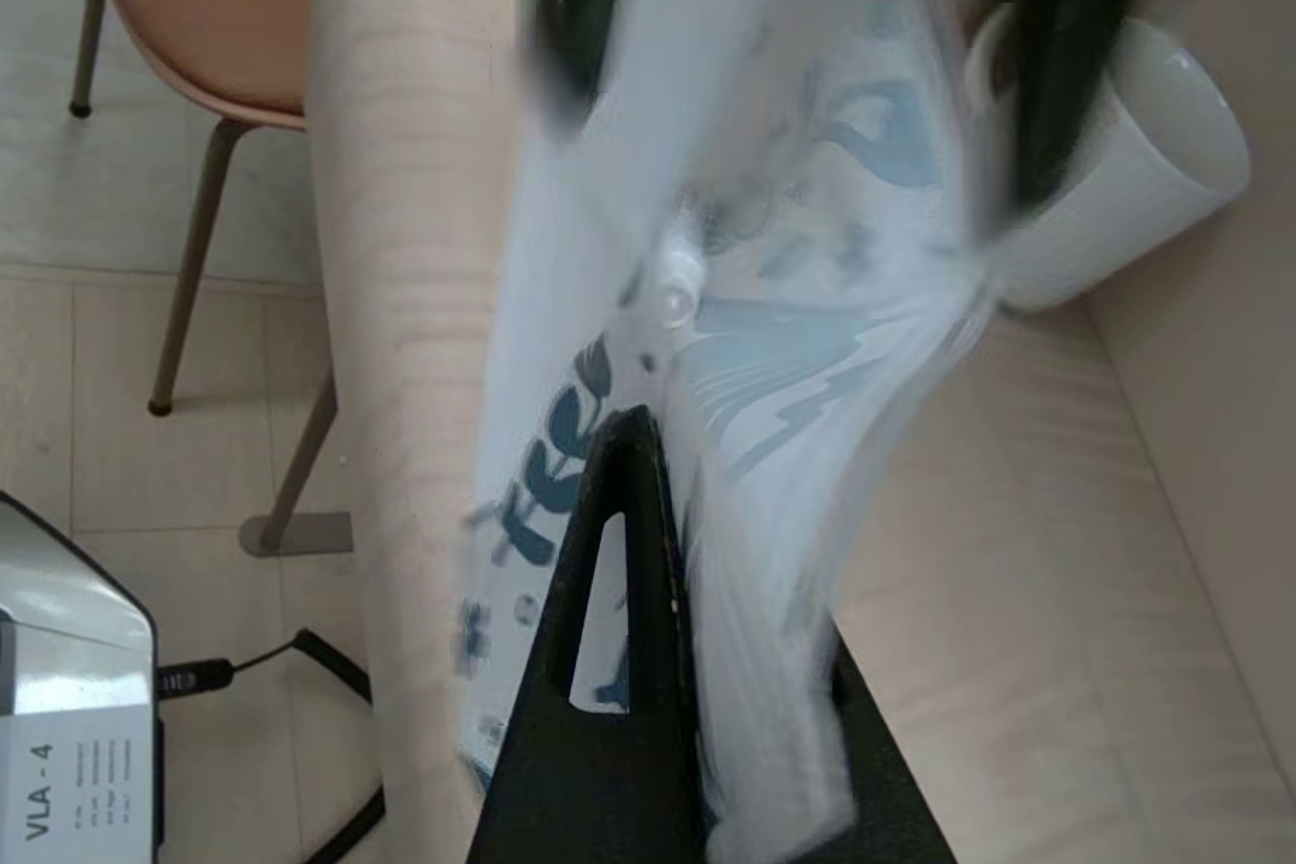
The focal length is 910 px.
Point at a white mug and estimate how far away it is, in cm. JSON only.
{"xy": [1162, 164], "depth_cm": 33.6}
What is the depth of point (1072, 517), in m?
0.376
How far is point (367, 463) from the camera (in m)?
0.289
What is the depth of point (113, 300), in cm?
102.4
